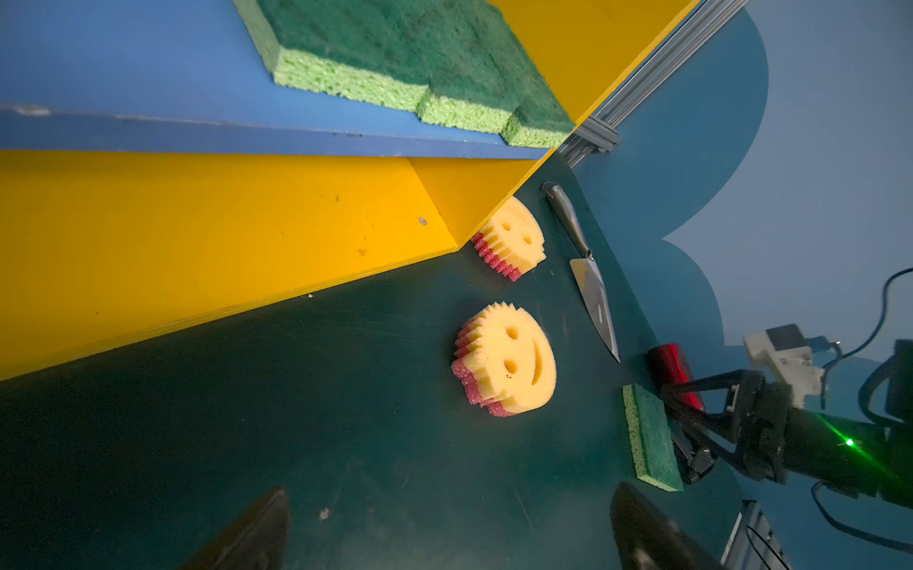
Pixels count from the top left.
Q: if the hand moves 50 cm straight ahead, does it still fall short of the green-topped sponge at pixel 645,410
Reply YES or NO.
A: NO
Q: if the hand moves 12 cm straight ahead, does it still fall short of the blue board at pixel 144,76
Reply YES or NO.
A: NO
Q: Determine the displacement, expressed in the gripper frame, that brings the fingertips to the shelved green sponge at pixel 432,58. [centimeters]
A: 0.6 cm left; 12.2 cm up; 12.9 cm forward
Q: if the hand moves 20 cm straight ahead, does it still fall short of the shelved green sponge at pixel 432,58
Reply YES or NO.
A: NO
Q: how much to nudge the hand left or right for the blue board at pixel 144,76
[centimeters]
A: 8.4 cm left
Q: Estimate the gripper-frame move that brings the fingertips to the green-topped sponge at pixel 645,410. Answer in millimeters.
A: 268 mm right; 214 mm down; 268 mm forward
